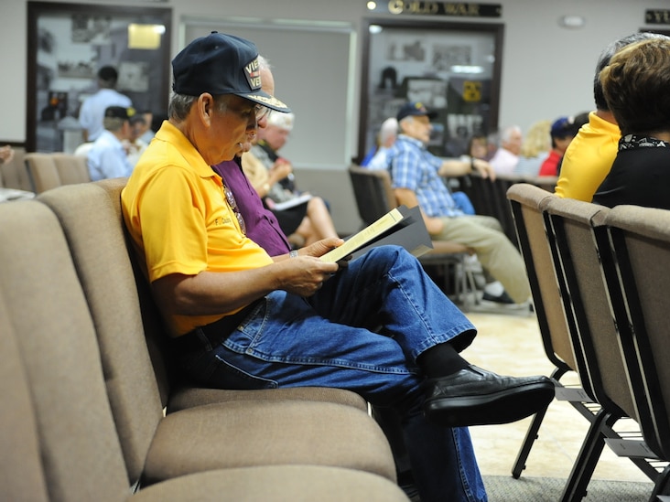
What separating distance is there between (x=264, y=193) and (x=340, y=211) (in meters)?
3.87

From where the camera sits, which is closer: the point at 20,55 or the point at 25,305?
the point at 25,305

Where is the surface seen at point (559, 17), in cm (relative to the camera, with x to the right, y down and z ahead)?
(239, -248, 922)

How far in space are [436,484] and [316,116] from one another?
7627 mm

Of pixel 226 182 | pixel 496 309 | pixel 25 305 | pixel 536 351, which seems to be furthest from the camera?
pixel 496 309

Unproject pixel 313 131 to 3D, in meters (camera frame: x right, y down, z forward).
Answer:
(-0.23, -1.28, 9.23)

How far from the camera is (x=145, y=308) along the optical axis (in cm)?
179

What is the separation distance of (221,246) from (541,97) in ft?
26.0

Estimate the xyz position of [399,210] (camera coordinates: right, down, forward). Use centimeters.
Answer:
(16, -10, 212)

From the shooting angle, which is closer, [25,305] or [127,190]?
[25,305]

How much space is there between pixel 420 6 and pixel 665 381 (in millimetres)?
7999

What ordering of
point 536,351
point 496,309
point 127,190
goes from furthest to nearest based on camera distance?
1. point 496,309
2. point 536,351
3. point 127,190

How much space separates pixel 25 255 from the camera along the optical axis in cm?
111

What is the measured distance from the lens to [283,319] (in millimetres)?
1961

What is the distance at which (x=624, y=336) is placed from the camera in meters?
1.64

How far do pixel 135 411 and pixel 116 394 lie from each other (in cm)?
9

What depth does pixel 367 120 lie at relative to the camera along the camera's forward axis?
916 centimetres

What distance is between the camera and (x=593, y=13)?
30.4 feet

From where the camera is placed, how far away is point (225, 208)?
1.96 metres

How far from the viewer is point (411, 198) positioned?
17.9ft

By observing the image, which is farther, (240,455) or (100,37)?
(100,37)

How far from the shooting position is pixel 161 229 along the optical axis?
1735 mm

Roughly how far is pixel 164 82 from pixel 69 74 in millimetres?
1003
